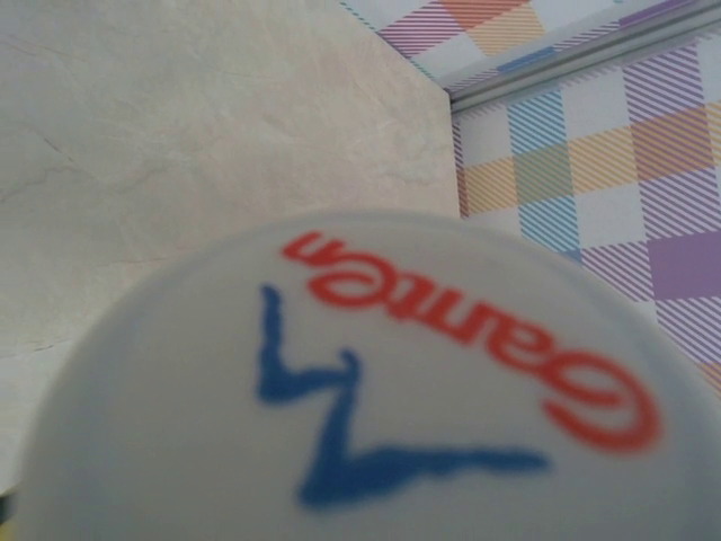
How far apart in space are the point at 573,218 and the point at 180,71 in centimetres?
60.5

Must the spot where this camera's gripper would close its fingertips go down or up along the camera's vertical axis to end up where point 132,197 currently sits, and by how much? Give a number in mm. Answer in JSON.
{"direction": "up", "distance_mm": 84}

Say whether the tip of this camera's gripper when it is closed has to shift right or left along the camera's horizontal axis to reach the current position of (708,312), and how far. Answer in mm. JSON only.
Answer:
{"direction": "right", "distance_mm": 477}

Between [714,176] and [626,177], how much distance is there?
0.336 ft

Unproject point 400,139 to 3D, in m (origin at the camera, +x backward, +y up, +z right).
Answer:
(-0.595, 0.179, 0.062)

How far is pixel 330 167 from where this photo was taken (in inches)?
18.23

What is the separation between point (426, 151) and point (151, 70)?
0.43 m

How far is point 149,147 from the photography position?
30.1cm

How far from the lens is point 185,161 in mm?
322

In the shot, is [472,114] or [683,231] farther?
[472,114]

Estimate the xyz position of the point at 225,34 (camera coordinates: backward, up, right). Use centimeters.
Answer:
(-36.8, 19.9, -10.8)

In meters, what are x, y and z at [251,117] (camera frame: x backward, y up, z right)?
(-0.381, 0.133, -0.088)

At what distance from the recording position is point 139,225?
289mm

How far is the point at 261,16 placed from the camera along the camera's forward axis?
1.328ft

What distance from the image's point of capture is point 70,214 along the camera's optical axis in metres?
0.26

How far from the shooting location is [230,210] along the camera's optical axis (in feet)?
1.15

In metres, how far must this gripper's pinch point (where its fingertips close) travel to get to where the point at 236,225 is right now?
0.29

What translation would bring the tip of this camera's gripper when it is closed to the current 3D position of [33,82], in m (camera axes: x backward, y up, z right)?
(-0.156, 0.142, -0.183)

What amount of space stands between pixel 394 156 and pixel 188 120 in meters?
0.30

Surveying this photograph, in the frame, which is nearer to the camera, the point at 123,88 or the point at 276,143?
the point at 123,88

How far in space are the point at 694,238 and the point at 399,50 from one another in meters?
0.49

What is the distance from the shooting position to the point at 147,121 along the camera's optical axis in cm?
30.2

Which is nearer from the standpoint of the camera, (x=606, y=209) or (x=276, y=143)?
(x=276, y=143)

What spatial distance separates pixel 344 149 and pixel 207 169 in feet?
0.62

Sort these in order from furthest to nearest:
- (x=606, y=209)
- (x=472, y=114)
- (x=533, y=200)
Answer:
(x=472, y=114) → (x=533, y=200) → (x=606, y=209)

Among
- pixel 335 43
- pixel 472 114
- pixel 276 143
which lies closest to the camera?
pixel 276 143

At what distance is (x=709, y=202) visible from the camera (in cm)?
59.6
